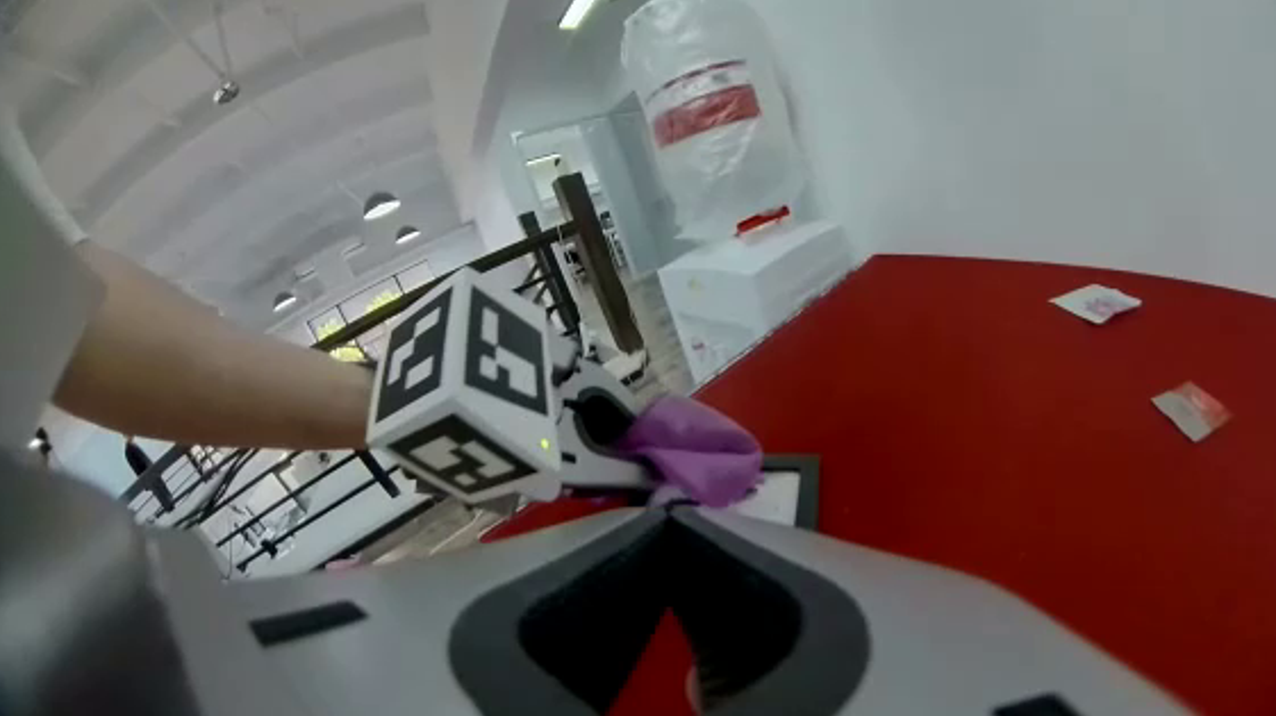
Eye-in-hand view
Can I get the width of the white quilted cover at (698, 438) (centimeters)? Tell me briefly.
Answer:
I'd need a view that shows the white quilted cover, and this one doesn't.
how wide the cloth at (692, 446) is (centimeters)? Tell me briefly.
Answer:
The real width of the cloth at (692, 446) is roughly 6.1 cm.
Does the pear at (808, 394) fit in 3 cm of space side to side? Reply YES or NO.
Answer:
I can't answer that: there isn't a pear in the photo.
